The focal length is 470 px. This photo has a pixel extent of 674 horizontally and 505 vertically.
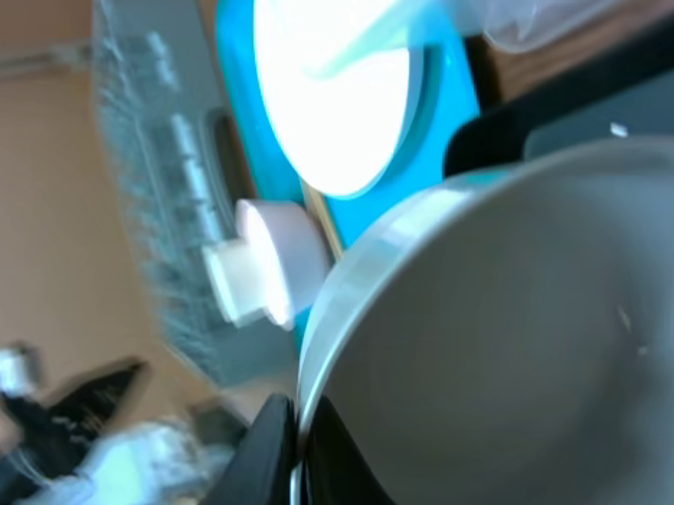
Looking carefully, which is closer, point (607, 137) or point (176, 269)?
point (607, 137)

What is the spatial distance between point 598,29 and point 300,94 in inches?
9.11

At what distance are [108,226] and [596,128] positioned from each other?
0.89 metres

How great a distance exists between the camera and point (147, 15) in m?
0.50

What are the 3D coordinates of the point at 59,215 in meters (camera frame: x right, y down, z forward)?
(-0.532, -0.072, 0.850)

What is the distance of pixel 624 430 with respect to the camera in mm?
130

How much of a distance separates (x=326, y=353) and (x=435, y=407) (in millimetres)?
69

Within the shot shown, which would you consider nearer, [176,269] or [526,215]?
[526,215]

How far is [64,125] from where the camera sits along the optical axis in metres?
0.85

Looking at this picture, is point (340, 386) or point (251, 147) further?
point (251, 147)

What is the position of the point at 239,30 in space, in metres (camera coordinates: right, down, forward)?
(-0.096, -0.217, 0.448)

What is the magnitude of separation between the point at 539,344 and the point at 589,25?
12.9 centimetres

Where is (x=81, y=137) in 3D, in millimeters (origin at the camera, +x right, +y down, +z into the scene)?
(-499, -225, 867)

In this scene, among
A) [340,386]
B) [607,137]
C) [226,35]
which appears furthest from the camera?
[226,35]

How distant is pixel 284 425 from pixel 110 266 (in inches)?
36.57

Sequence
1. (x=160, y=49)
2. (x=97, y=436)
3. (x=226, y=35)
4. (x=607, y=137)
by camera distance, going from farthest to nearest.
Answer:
(x=160, y=49)
(x=226, y=35)
(x=97, y=436)
(x=607, y=137)

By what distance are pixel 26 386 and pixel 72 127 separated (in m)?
0.63

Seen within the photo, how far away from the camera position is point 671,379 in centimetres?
12.7

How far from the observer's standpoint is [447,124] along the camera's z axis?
0.26 meters

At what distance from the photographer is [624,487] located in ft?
0.42

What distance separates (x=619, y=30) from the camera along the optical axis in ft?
0.58

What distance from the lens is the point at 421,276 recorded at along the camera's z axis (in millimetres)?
118

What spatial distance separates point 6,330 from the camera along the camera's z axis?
0.81 meters
